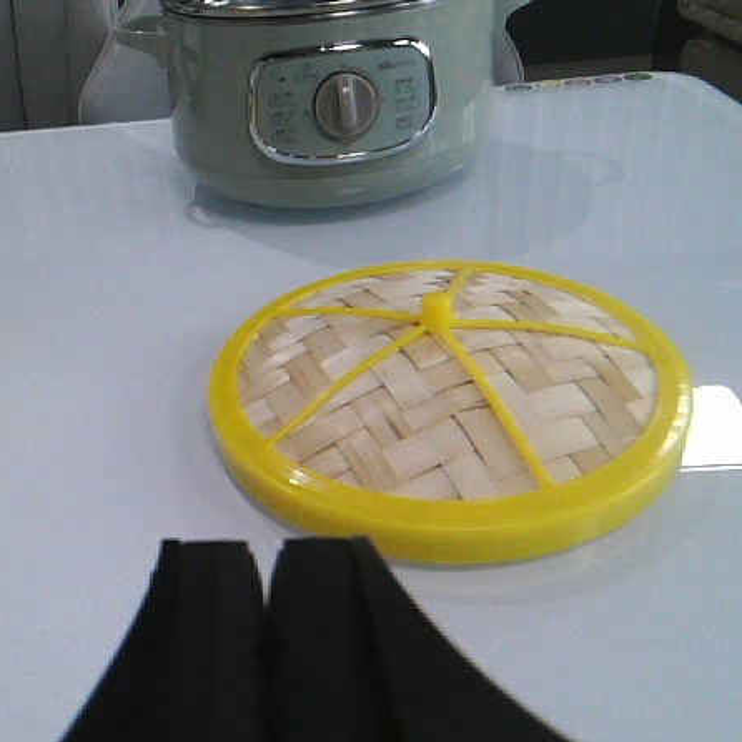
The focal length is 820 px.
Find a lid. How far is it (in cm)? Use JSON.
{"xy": [456, 411], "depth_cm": 34.0}
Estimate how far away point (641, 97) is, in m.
0.764
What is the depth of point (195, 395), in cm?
42.9
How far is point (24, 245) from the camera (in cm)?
61.6
